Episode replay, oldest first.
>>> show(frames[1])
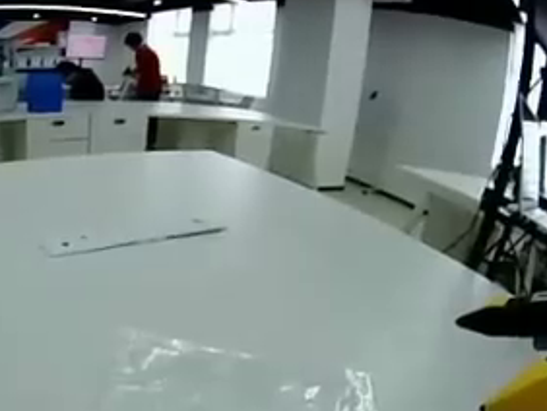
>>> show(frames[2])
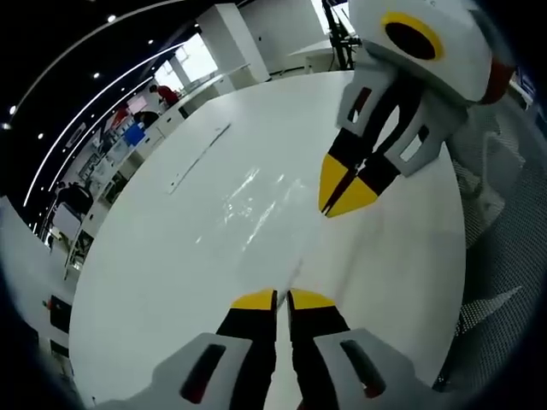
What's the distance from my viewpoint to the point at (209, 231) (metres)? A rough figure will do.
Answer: 0.3m
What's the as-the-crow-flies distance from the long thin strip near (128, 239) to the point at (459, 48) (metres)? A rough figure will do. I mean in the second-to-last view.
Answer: 5.3m
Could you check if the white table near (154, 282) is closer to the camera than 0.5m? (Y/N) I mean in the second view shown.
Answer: Y
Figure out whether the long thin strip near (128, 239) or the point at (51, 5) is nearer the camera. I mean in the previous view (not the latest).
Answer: the long thin strip near (128, 239)
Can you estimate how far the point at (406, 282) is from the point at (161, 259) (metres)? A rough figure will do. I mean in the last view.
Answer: 0.4m
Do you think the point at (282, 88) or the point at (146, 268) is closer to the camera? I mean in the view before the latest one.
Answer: the point at (146, 268)
